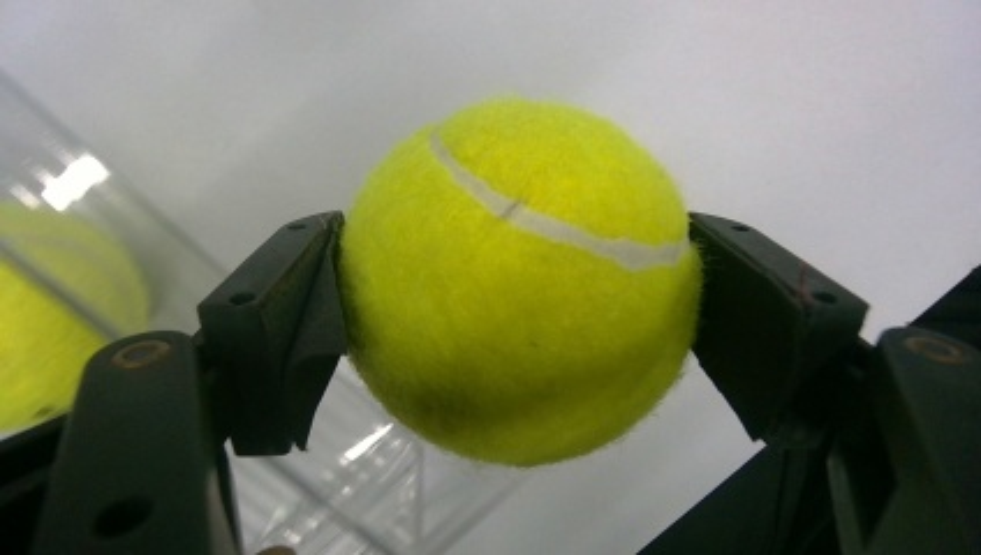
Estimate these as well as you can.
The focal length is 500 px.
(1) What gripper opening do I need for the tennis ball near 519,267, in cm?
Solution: 6.5 cm or so.
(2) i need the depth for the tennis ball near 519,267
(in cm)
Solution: About 7.5 cm from the camera.
